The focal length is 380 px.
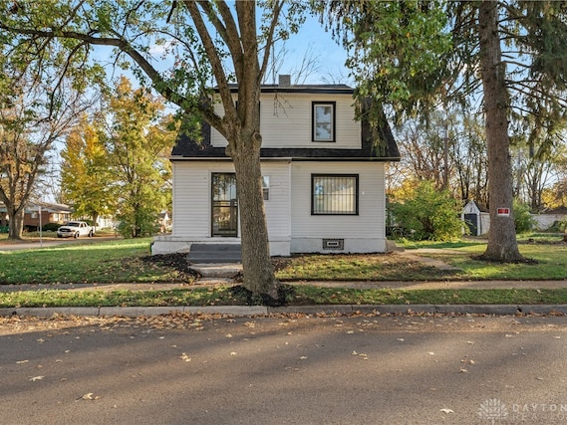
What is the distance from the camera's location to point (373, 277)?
32.1 ft

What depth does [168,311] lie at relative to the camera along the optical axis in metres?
7.05

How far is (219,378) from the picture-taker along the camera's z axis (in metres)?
4.09

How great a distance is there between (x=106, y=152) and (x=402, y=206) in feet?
73.1

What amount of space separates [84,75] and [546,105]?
523 inches

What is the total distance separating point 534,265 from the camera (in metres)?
11.3

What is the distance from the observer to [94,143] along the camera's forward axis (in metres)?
33.1

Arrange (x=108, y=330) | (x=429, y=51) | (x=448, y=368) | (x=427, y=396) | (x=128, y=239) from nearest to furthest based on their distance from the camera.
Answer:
(x=427, y=396), (x=448, y=368), (x=108, y=330), (x=429, y=51), (x=128, y=239)

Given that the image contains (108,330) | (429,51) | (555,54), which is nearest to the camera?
(108,330)

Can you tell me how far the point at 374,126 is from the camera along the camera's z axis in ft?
39.6

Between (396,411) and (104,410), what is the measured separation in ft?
8.50

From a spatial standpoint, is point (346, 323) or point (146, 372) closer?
point (146, 372)

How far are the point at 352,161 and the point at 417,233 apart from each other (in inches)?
333

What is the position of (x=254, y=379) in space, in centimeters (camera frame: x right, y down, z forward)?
(-31, 178, 407)

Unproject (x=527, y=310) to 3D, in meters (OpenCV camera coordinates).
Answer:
(4.60, 1.84, 7.40)

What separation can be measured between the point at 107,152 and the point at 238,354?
1117 inches

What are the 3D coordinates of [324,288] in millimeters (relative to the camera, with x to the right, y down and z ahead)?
(891, 1663, 8467)

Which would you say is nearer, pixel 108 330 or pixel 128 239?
pixel 108 330

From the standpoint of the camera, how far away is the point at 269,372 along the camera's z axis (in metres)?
4.27

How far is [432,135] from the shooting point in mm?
36460

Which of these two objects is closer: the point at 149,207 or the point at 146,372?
the point at 146,372

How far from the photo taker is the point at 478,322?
6583 mm

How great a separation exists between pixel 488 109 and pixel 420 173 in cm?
2687
